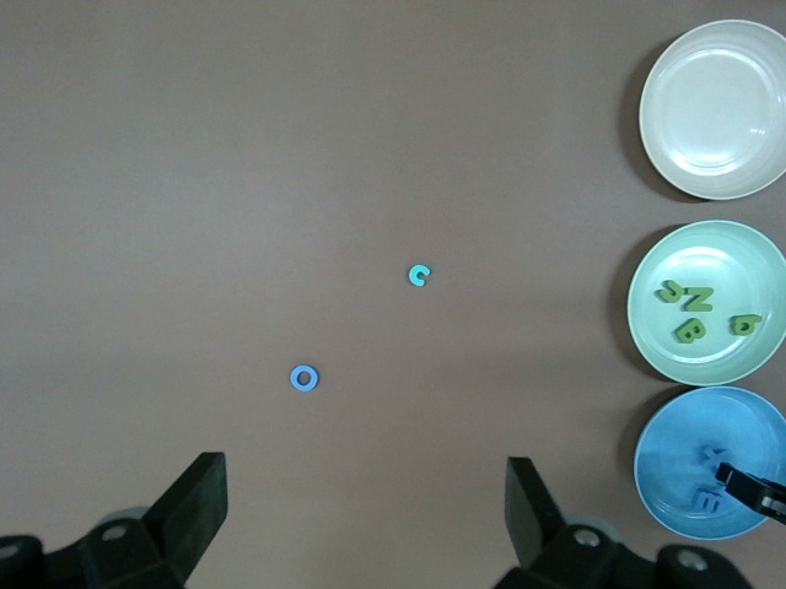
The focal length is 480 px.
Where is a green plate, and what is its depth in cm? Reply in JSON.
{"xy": [735, 331], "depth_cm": 57.7}
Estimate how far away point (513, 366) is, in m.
0.592
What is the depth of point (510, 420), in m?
0.599
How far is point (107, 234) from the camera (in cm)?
57.4
